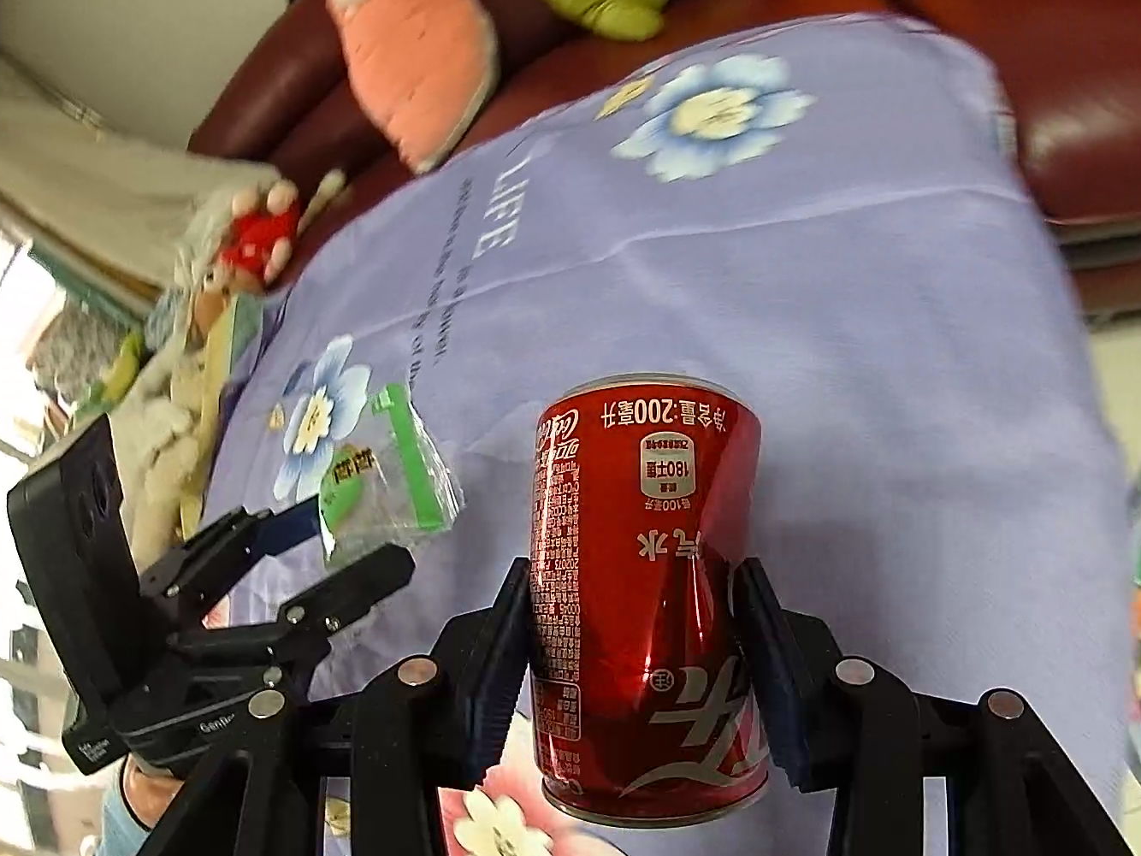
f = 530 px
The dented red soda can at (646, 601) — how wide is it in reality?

~3.9 centimeters

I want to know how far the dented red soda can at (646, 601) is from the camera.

~9.4 centimeters

